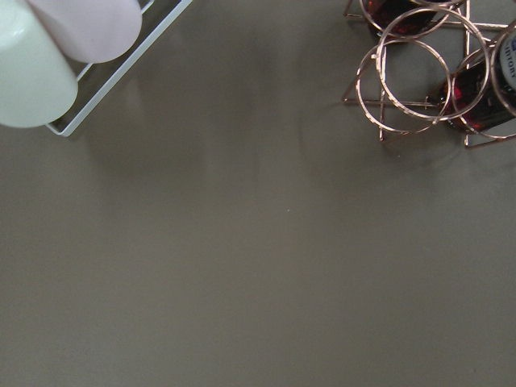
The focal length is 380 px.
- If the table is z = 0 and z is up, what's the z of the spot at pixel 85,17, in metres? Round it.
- 0.13 m.
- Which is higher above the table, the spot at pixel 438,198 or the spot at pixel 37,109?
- The spot at pixel 37,109.
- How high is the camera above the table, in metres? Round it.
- 0.39 m.
